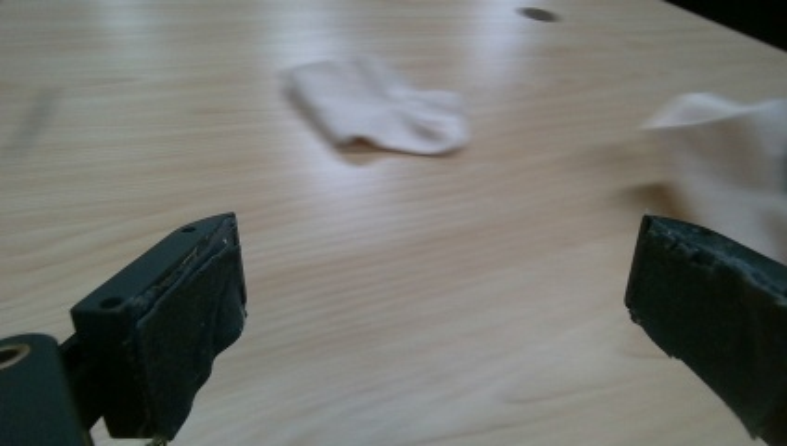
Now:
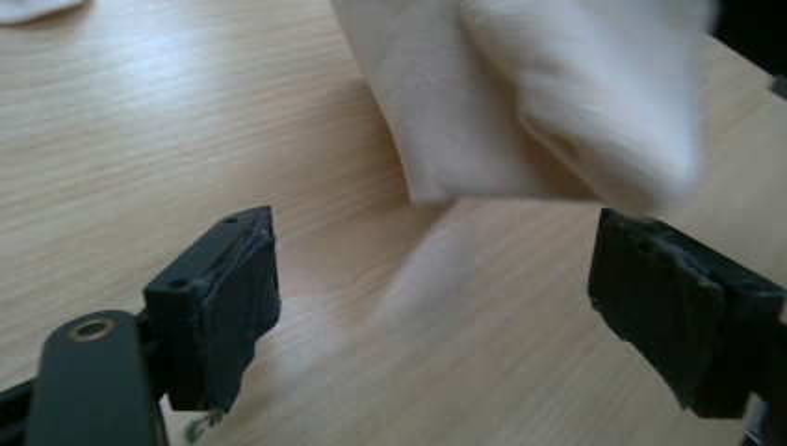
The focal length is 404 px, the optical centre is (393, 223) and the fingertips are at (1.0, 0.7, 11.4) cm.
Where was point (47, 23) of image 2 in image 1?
[453, 155]
